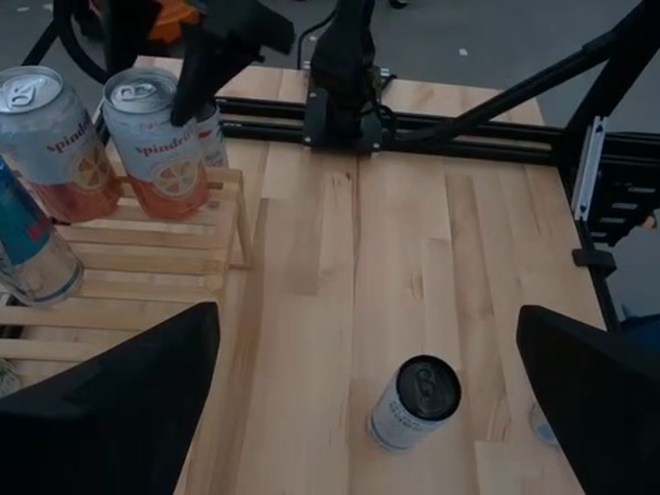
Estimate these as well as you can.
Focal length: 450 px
ok so the spot at pixel 509,333 and the spot at pixel 336,127, which one is further away from the camera in this shot
(A) the spot at pixel 509,333
(B) the spot at pixel 336,127
(B)

With the spot at pixel 297,204 as zero, what's the depth of the spot at pixel 520,29?
(A) 2.89 meters
(B) 1.25 meters
(C) 1.90 meters
(D) 4.40 meters
(C)

Tell me if the spot at pixel 429,36 is nearer to the camera than 1.4 meters.
(A) Yes
(B) No
(B)

